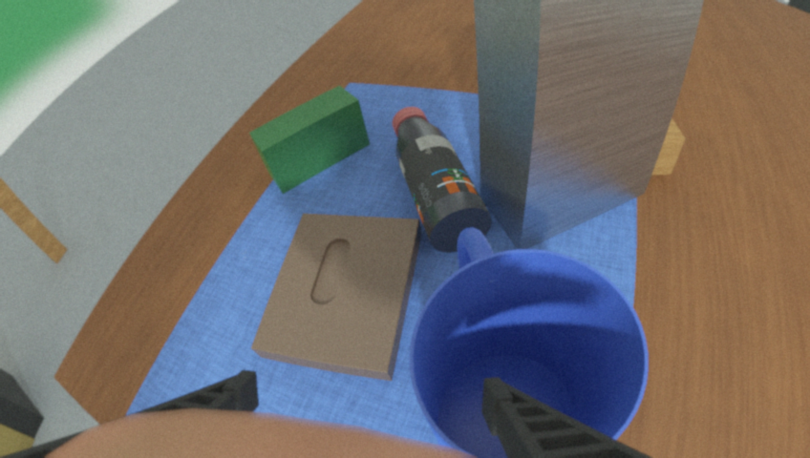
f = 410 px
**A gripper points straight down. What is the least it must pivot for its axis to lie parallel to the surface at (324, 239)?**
Approximately 89 degrees

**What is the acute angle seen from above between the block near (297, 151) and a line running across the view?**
Approximately 35 degrees

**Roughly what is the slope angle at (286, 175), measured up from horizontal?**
Approximately 90 degrees

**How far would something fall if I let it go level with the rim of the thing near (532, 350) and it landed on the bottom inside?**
Approximately 4.2 inches

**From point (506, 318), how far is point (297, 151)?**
Approximately 8.8 inches

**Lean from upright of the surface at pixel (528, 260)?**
Approximately 1 degree

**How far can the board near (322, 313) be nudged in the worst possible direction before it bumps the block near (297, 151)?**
Approximately 2.0 inches

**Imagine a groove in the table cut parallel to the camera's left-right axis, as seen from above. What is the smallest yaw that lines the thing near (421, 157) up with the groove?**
Approximately 75 degrees

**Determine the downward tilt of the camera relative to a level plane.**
Approximately 51 degrees

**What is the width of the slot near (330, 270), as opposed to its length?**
Approximately 0.7 inches

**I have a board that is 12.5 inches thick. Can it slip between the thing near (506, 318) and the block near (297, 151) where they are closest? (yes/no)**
No

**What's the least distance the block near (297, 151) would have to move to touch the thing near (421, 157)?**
Approximately 1.0 inches

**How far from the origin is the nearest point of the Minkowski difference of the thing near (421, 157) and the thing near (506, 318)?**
Approximately 1.6 inches

